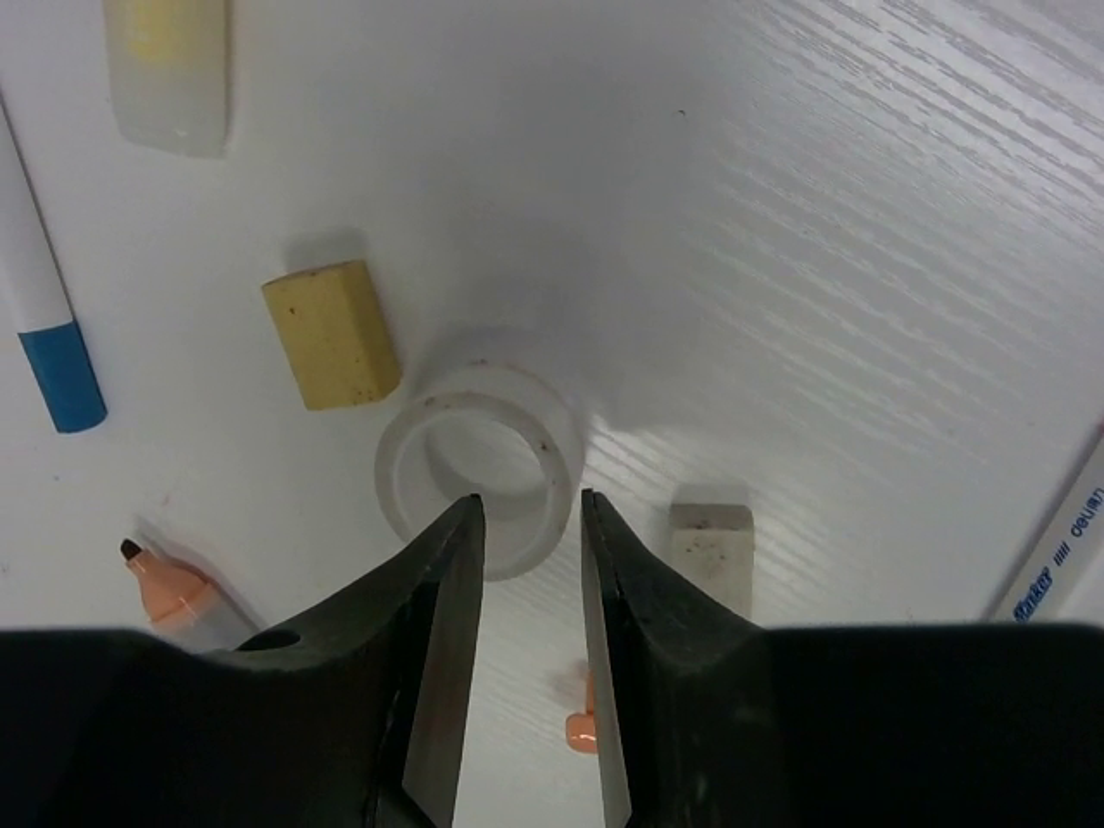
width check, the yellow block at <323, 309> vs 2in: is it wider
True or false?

false

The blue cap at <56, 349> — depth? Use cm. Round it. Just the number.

18

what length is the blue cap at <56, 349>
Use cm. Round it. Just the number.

3

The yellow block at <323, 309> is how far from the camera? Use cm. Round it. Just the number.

16

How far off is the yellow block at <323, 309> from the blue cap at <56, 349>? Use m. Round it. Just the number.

0.08

